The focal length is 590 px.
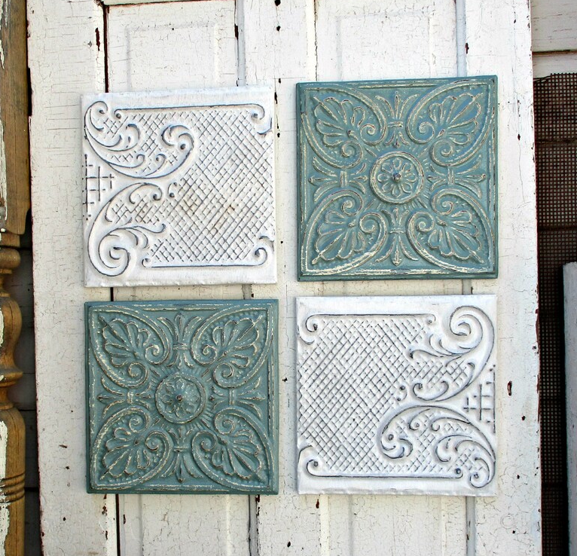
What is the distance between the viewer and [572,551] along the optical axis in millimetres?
1279

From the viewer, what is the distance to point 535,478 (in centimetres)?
124

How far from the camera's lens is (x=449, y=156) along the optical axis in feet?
4.08

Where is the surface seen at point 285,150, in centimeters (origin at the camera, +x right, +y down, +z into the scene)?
(-1, -28, 129)

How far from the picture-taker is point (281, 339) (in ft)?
4.22

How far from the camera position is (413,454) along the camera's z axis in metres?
1.26

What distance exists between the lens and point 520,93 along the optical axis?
1.25 meters

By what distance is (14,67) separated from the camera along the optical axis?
1290 mm

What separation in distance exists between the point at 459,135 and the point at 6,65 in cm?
98

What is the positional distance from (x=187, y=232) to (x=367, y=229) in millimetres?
391

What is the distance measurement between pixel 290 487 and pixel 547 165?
0.92 m

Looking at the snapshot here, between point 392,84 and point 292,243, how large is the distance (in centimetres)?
40

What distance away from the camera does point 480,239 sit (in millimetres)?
1243

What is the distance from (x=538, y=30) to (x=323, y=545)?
49.2 inches

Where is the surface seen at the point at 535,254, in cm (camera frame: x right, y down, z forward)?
(52, -5, 125)

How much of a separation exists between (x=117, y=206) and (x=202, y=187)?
19 cm

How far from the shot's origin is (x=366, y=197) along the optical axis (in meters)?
1.26

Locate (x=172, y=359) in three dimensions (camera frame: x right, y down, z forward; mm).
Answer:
(-250, 177, 1280)
